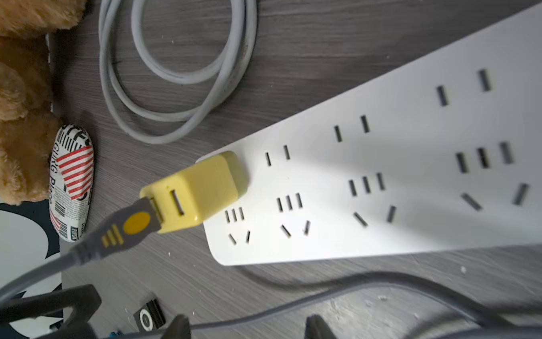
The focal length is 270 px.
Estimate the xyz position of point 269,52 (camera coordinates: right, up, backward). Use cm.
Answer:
(-0.2, 7.0, -17.6)

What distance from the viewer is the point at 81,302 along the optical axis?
0.535 ft

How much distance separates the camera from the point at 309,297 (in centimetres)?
18.0

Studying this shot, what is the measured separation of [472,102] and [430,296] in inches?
3.56

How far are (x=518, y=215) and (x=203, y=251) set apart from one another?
8.05 inches

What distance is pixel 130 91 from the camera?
261 mm

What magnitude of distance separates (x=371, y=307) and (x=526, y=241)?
8.4cm

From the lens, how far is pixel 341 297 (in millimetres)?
169

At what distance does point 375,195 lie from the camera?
12.4 centimetres

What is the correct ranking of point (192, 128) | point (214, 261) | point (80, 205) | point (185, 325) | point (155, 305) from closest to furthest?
1. point (185, 325)
2. point (192, 128)
3. point (214, 261)
4. point (155, 305)
5. point (80, 205)

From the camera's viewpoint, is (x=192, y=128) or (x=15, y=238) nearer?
(x=192, y=128)

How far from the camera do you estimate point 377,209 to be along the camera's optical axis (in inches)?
4.91

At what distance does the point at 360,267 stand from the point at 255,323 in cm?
10.0

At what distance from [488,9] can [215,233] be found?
0.577 feet

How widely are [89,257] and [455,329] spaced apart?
0.176 meters

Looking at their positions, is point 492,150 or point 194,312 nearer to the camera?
point 492,150

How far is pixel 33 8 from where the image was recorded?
25.9cm

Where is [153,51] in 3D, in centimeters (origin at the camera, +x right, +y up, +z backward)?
(-10.6, 9.8, -23.5)

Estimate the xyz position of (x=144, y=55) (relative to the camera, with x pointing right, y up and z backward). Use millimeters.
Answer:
(-81, 67, -166)

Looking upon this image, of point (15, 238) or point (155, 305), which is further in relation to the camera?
point (15, 238)

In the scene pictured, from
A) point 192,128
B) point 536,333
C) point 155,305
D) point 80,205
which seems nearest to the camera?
point 536,333

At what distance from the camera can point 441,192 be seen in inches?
4.37

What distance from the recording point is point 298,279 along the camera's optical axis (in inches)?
7.23
